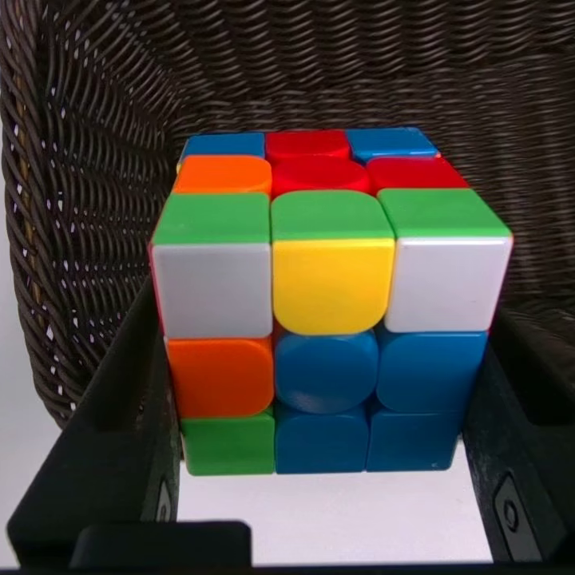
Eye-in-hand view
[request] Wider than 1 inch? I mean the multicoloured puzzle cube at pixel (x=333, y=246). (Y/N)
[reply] Y.
